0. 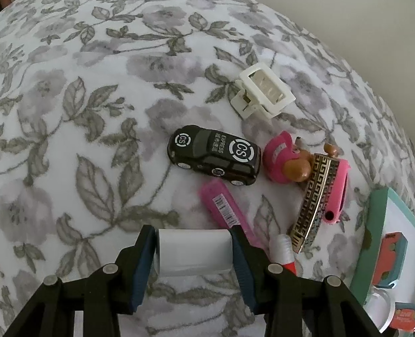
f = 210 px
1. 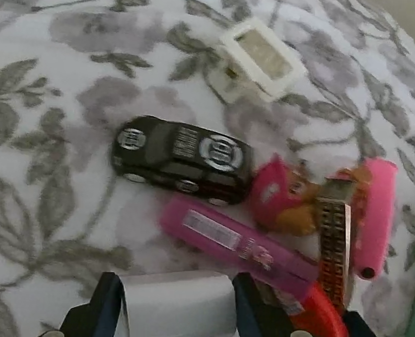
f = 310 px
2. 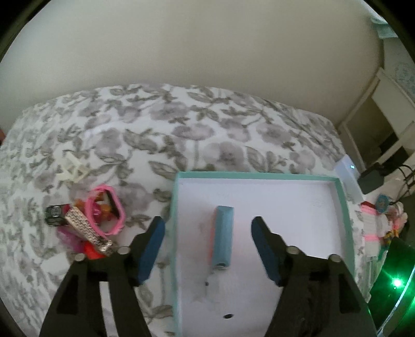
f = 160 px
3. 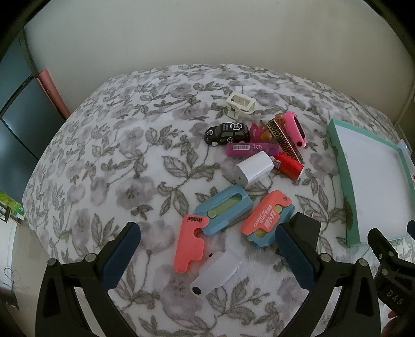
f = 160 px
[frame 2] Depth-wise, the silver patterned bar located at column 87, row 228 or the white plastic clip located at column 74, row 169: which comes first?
The silver patterned bar.
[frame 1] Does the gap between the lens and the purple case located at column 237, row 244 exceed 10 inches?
No.
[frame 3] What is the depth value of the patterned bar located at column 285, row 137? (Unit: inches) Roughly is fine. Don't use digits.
Eight inches.
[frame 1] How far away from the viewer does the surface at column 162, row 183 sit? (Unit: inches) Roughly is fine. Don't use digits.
Six inches.
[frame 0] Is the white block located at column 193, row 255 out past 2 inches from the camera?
Yes.
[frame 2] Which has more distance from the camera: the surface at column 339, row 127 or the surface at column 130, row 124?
The surface at column 339, row 127.
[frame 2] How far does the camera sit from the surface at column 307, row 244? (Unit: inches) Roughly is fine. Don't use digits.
Eight inches.
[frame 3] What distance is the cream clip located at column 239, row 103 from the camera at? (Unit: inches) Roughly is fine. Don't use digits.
Eleven inches.
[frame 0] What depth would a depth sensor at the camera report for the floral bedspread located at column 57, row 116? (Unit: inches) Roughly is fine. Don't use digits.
Six inches.
